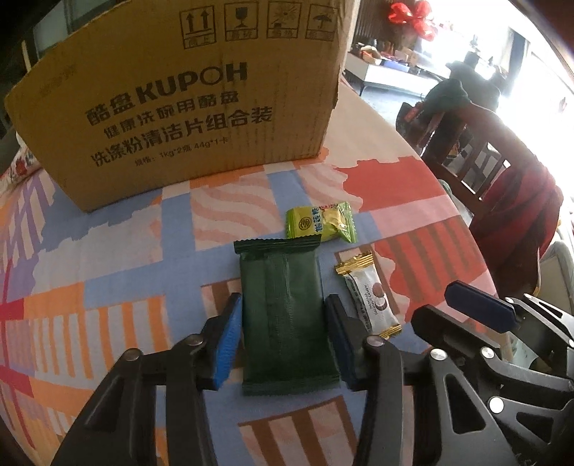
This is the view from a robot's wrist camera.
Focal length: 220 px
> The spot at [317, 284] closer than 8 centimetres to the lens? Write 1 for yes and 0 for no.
0
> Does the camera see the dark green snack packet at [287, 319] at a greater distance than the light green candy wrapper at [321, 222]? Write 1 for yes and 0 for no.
0
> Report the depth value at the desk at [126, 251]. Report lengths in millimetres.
It's roughly 133 millimetres from the lens.
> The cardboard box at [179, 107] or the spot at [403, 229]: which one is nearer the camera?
The cardboard box at [179, 107] sits closer.
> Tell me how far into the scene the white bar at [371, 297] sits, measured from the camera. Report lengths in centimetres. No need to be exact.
Depth: 12 centimetres.
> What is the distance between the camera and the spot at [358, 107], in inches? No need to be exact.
That's 9 inches.
